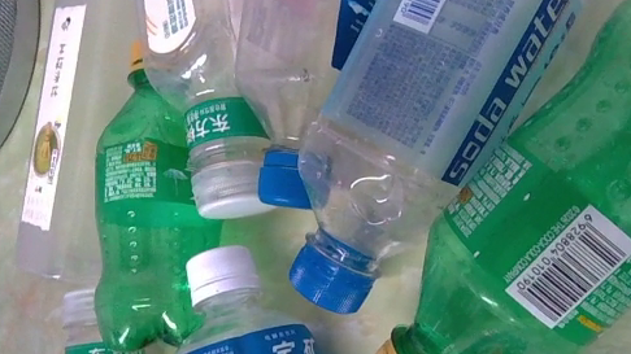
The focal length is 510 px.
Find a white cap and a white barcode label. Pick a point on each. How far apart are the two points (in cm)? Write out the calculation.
White cap: at (217, 271), depth ≈ 21.7 cm
White barcode label: at (592, 248), depth ≈ 12.7 cm
Offset across the image ≈ 12.1 cm
Depth offset = 21.7 − 12.7 = 9.0 cm
Total distance = √(offset across the image² + depth offset²) = √(12.1² + 9.0²) = 15.1 cm
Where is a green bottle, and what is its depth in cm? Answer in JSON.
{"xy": [595, 200], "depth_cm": 12.7}
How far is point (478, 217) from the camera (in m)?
0.144
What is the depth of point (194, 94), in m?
0.230
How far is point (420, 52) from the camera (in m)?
0.160
